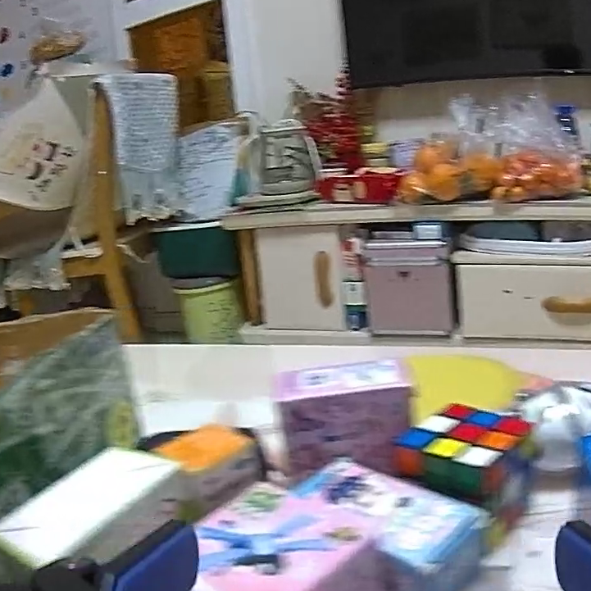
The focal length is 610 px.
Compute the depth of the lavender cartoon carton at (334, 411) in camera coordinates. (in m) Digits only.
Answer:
0.293
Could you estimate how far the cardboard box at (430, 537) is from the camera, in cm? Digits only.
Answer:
23.8
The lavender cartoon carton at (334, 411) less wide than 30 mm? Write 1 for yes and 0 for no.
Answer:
0
